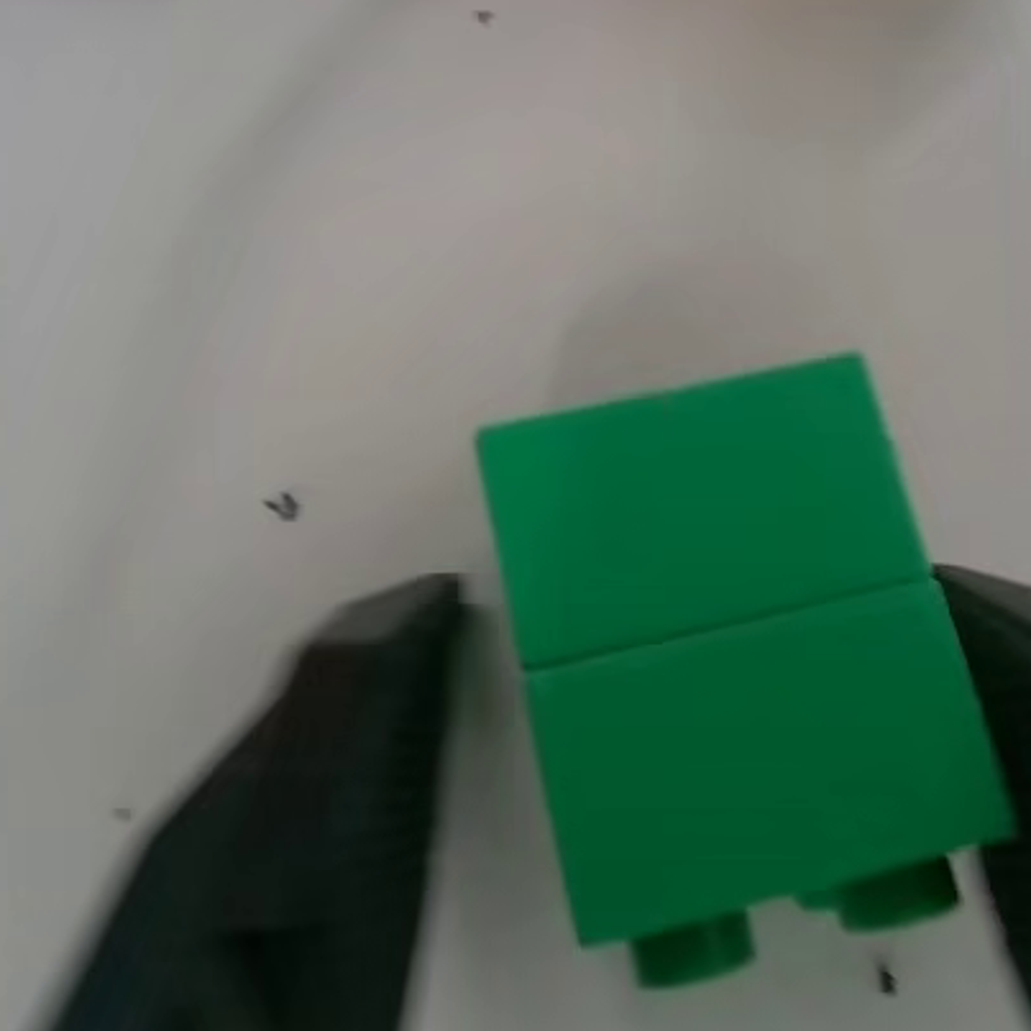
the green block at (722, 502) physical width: 2.0 centimetres
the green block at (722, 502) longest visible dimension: 3.3 centimetres
